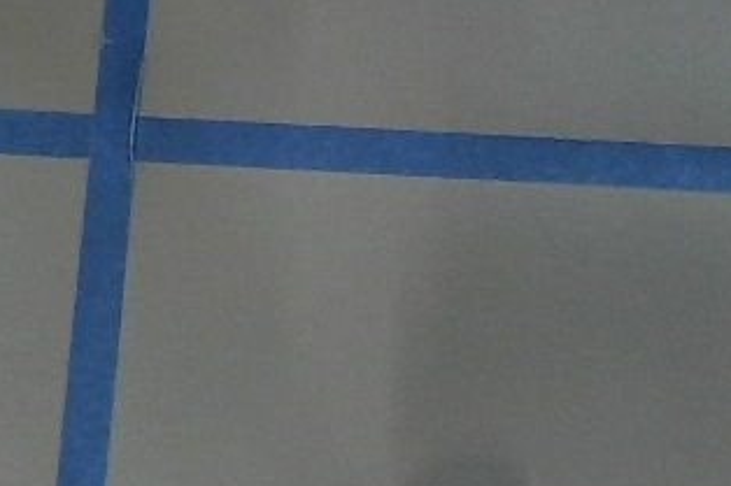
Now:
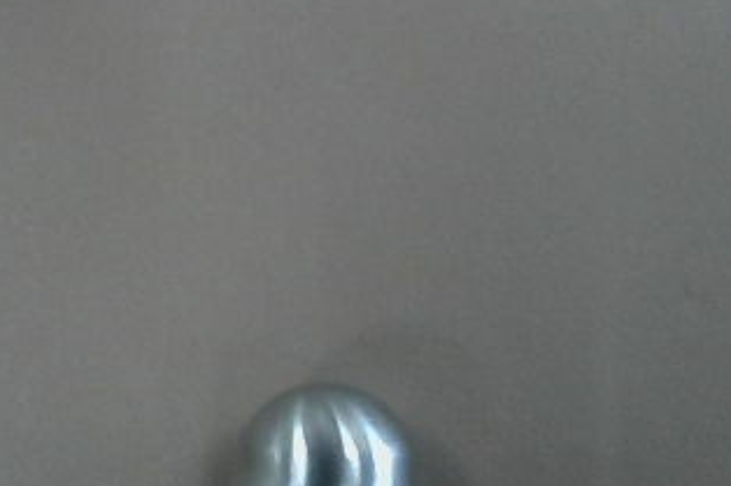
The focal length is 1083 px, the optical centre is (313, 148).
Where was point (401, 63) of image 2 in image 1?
[470, 267]
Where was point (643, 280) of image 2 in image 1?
[646, 438]
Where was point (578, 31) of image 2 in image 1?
[602, 246]
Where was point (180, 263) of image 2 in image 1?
[303, 414]
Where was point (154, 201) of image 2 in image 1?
[284, 366]
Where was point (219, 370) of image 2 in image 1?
out of view
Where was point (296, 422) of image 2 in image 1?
out of view
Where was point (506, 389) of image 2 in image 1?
out of view
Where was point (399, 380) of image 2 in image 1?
out of view
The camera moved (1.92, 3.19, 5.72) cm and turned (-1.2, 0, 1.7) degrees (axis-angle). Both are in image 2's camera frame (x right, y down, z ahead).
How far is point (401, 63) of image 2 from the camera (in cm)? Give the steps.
Same point in image 1: (470, 267)
Lens distortion: small
Corrected for the turn = (470, 267) rotated by (1.2, 0, -1.7) degrees = (473, 239)
Parallax in y = 239 − 63 = 176 px
Pixels from centre = 239 − 148 = 91 px
Depth = (focal length × move down − pixels from centre × move ahead) / parallax = (1083 × 3.19 − 91 × 5.72) / 176 = (3454.77 − 520.52) / 176 = 2934.25 / 176 = 16.7 cm
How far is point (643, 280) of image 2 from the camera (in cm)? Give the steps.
Same point in image 1: (646, 438)
Lens distortion: small
Corrected for the turn = (646, 438) rotated by (1.2, 0, -1.7) degrees = (652, 404)
Parallax in y = 404 − 280 = 124 px
Pixels from centre = 404 − 148 = 256 px
Depth = (focal length × move down − pixels from centre × move ahead) / parallax = (1083 × 3.19 − 256 × 5.72) / 124 = (3454.77 − 1464.32) / 124 = 1990.45 / 124 = 16.1 cm
